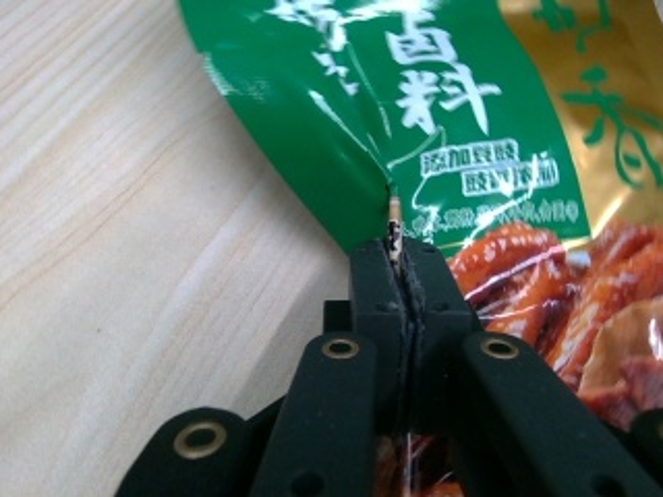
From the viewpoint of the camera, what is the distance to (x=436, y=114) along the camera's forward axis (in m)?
0.121

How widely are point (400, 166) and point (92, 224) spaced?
0.281 feet

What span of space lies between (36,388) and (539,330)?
0.120 meters

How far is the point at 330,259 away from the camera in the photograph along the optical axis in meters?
0.121

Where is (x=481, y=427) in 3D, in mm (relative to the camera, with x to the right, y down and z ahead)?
(22, 26, 64)

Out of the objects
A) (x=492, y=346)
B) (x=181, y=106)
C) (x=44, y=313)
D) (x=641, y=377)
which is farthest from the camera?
(x=181, y=106)

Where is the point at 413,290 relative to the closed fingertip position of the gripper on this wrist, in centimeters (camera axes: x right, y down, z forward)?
(0.0, 0.0, -3.0)

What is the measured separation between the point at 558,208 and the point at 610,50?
63mm

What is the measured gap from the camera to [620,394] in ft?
0.310

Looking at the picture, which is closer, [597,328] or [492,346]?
[492,346]

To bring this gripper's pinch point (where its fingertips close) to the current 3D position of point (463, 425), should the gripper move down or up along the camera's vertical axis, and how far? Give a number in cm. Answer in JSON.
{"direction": "down", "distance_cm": 2.1}

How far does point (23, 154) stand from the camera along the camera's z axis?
0.443ft

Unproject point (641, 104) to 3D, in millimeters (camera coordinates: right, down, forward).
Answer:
(93, -43, 130)

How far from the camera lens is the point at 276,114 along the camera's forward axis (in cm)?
9.7

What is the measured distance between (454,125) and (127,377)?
0.104 meters

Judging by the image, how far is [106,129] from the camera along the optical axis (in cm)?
13.8

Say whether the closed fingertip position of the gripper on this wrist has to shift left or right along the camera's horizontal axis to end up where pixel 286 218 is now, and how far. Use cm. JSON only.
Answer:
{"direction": "left", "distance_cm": 2.7}

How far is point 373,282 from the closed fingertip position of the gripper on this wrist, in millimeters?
31

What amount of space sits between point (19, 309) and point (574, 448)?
12.6 cm

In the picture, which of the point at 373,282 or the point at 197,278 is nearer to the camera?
the point at 373,282

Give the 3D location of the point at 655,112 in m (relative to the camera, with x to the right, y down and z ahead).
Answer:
(0.097, -0.041, 0.130)

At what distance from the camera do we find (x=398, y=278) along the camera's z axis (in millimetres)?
88

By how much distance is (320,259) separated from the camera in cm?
12.1

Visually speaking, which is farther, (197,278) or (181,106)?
(181,106)

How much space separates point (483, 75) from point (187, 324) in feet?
0.347

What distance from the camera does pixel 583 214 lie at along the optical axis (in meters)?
0.114

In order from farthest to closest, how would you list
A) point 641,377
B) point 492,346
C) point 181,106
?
1. point 181,106
2. point 641,377
3. point 492,346
